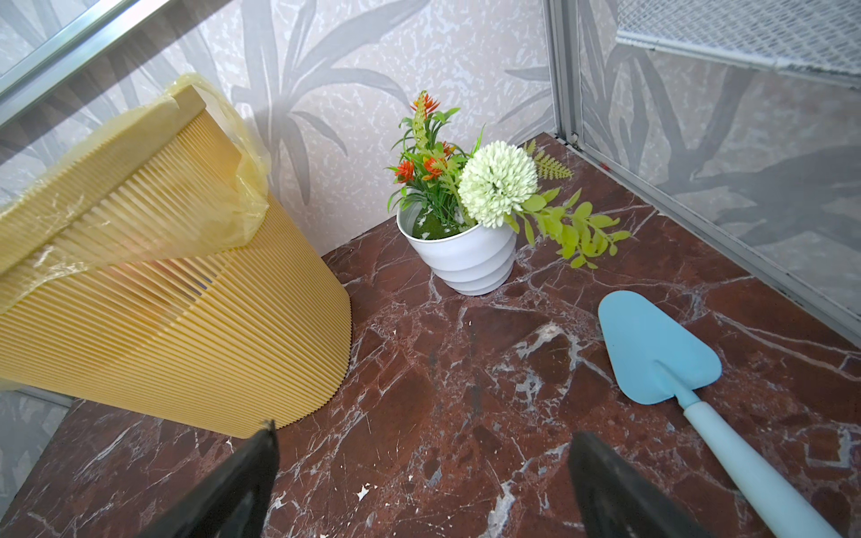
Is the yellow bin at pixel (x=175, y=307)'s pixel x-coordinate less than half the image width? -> yes
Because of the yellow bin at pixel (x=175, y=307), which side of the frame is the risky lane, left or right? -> left
